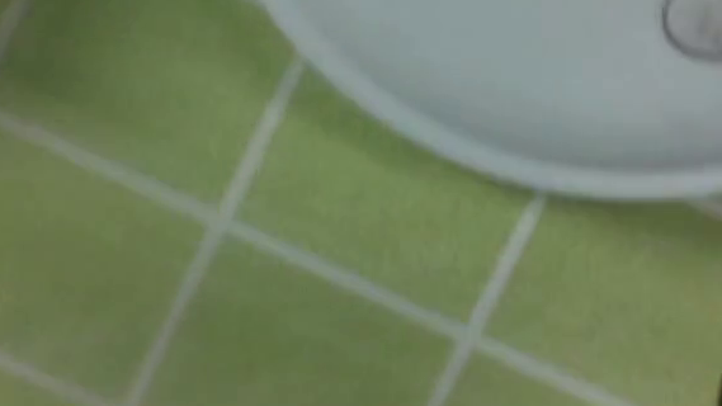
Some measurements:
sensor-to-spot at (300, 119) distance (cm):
19.9
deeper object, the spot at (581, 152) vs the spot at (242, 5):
spot at (242, 5)
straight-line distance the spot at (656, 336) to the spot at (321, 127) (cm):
6.8
